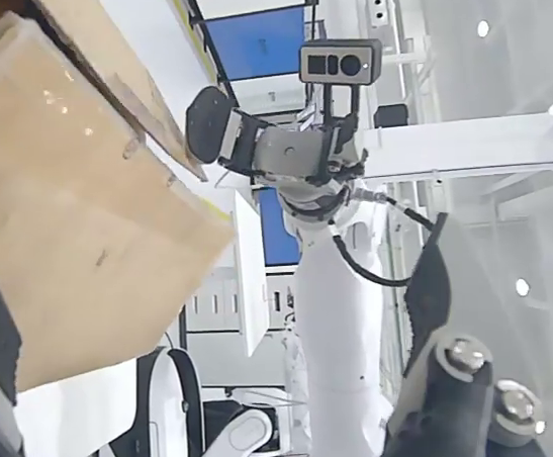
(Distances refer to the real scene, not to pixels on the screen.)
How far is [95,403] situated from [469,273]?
64.4 cm

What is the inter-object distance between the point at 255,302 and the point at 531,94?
4.90m

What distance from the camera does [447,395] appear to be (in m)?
0.08

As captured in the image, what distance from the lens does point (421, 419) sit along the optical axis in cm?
7.8

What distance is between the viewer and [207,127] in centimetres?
37.0

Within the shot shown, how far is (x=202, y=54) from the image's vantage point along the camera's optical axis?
4419 millimetres

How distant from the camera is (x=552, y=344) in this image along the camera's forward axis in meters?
6.11

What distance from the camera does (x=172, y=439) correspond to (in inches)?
76.28

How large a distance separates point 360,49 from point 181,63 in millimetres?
3656

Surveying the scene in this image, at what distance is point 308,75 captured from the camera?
429 millimetres

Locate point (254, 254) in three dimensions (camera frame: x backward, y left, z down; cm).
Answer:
(-223.2, 10.0, 11.6)

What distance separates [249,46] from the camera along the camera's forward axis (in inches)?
175.11

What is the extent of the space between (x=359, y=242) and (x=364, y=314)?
8.0 centimetres

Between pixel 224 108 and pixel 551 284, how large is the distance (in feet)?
21.35

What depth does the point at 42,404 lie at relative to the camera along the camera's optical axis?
0.50 meters

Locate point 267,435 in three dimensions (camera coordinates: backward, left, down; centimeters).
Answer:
(-191.6, 3.7, 79.4)

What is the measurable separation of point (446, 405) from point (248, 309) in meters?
1.81

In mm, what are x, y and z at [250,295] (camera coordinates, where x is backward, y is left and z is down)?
(-1955, 104, 266)
